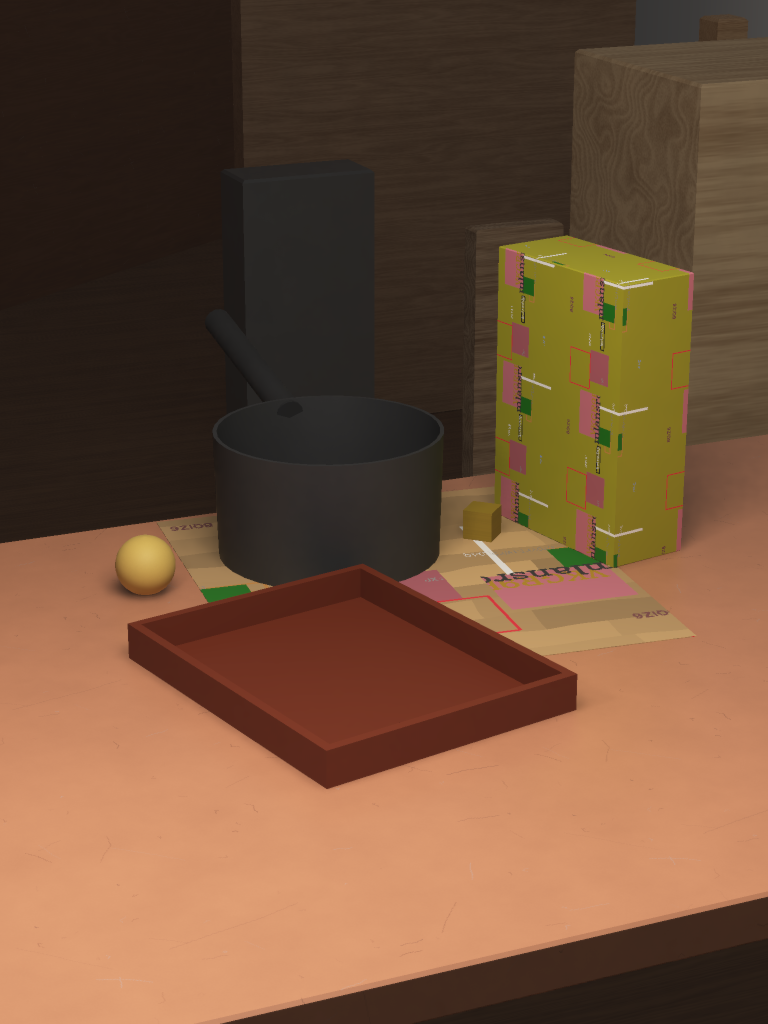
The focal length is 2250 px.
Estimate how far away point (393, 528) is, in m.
1.600
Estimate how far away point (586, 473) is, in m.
1.648
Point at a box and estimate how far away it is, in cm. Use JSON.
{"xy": [592, 397], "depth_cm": 162.5}
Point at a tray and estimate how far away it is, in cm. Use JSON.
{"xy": [350, 672], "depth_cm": 146.0}
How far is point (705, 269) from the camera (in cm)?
268.4
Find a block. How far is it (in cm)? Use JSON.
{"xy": [482, 521], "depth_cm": 169.2}
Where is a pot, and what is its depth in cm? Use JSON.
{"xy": [322, 502], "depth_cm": 157.7}
